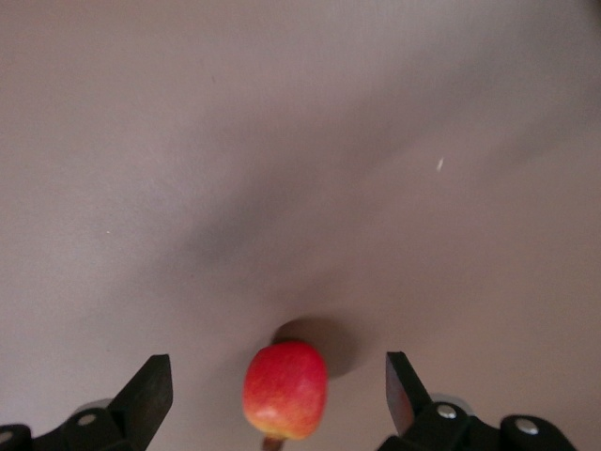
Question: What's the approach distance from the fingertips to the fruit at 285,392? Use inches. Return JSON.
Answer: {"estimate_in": 4.6}

